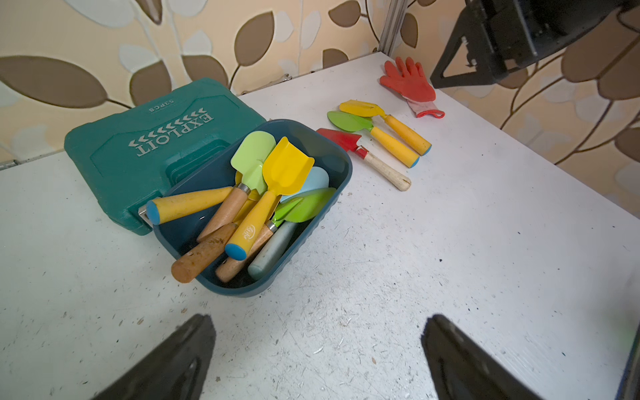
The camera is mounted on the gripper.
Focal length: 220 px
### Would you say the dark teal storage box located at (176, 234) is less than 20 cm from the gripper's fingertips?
No.

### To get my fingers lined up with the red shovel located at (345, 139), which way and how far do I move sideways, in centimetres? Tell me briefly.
Best guess: 4.9 cm right.

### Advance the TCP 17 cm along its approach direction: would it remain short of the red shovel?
Yes.

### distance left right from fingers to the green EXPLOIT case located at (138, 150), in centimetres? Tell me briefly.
25.3 cm left, approximately.

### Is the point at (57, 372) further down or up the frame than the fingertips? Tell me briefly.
The point at (57, 372) is further down in the frame.

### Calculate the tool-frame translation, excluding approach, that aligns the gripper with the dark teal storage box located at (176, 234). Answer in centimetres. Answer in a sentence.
The gripper should go 17.3 cm left and 7.0 cm down.

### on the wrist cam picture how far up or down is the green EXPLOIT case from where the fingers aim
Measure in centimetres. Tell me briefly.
Should be 0.3 cm up.

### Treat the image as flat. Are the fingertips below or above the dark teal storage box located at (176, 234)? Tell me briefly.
In the image, the fingertips are below the dark teal storage box located at (176, 234).

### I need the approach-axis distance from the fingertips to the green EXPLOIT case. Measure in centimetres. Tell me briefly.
24.6 cm forward.

